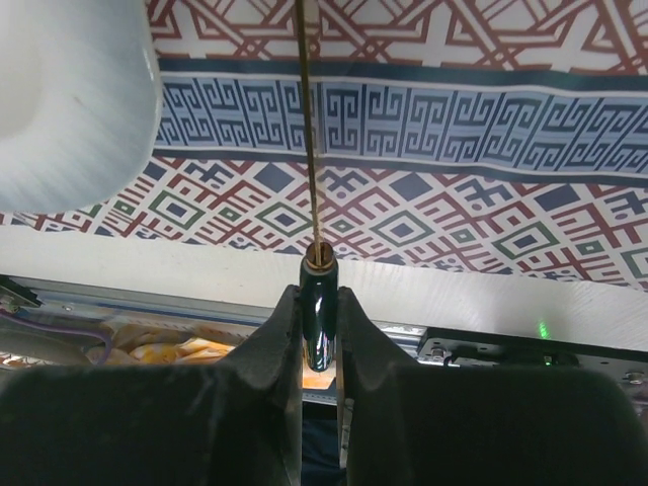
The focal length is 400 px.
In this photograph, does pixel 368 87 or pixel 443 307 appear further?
pixel 443 307

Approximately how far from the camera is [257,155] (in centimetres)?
17.0

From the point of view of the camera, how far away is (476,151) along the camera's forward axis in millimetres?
151

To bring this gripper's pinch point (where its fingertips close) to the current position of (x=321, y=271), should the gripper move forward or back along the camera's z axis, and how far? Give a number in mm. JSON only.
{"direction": "back", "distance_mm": 27}

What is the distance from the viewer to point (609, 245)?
189 mm

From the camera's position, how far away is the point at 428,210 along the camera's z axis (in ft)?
0.613

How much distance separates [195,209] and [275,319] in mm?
132

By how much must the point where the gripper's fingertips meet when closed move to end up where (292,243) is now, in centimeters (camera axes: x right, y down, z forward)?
(-1.8, -1.9, 8.5)

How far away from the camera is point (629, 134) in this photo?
0.134m

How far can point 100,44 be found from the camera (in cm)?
8.8

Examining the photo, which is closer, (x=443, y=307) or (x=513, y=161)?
(x=513, y=161)

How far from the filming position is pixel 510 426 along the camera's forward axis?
1.21 inches

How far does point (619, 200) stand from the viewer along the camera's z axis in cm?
16.3

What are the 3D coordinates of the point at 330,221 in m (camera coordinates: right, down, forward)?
(0.003, -0.013, 0.206)

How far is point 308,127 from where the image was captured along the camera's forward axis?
14.7 cm

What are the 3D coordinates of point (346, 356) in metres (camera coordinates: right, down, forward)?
(0.004, 0.023, 0.082)

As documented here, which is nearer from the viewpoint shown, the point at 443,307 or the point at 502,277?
the point at 502,277

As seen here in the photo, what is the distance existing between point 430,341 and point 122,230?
27.8cm

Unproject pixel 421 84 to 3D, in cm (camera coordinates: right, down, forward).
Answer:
(3.1, -5.3, 12.8)

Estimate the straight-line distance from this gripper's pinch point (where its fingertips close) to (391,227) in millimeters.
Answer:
70

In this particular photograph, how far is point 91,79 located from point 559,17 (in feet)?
0.405

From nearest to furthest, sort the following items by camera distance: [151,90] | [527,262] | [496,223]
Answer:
[151,90] < [496,223] < [527,262]

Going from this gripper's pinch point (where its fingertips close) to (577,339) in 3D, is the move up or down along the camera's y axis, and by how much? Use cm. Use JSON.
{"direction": "down", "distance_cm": 6.0}

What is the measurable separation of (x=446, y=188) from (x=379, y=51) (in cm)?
7.2

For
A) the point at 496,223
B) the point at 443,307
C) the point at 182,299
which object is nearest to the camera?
the point at 496,223

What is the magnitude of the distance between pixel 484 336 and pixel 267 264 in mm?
211

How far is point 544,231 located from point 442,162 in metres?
0.072
